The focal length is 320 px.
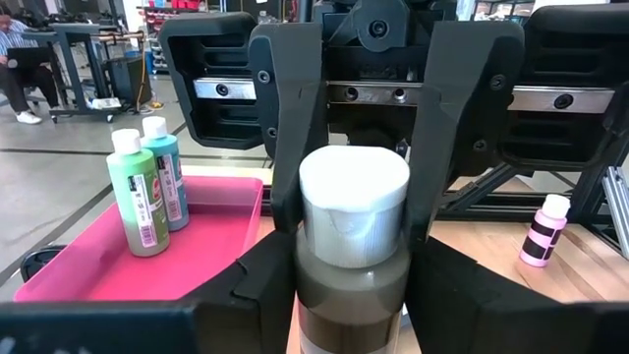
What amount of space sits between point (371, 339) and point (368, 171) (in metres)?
0.047

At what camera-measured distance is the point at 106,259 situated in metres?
0.384

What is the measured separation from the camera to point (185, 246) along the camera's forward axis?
437 mm

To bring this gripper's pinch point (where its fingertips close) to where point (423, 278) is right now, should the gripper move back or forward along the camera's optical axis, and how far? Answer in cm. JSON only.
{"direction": "back", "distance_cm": 2.8}

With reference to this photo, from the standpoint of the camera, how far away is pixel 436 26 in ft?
0.345

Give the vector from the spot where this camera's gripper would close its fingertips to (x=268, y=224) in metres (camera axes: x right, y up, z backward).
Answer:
(-0.085, -0.050, -0.386)

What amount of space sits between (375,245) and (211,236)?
16.69 inches

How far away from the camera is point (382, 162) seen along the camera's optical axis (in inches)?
3.11

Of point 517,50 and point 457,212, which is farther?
point 457,212

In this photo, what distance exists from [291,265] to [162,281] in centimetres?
35.6

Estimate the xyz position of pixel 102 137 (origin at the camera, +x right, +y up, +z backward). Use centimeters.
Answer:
(-207.2, 41.3, -304.7)

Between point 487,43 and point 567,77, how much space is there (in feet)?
0.155

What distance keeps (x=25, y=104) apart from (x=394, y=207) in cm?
432.7

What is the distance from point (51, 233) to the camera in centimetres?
174.6

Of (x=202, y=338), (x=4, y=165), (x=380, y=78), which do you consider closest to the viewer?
(x=202, y=338)

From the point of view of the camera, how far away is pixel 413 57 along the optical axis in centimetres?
12.8

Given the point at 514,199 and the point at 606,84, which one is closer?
the point at 606,84

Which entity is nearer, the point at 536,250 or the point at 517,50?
the point at 517,50

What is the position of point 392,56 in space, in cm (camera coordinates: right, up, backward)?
(3.1, 5.0, -13.0)

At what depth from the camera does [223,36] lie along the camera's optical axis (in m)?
0.139

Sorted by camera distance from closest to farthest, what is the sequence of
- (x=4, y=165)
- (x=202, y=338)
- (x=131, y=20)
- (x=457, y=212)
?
(x=202, y=338) < (x=457, y=212) < (x=4, y=165) < (x=131, y=20)

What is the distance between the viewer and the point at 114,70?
3599 millimetres

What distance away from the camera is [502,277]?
0.222 feet

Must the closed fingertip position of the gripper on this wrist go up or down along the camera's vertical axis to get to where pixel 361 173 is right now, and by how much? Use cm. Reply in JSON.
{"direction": "up", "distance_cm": 2.1}

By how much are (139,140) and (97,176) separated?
2.451 metres

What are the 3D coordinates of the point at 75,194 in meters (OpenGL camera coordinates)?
(-1.631, -0.096, -2.123)

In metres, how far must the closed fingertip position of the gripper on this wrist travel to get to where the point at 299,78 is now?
0.057
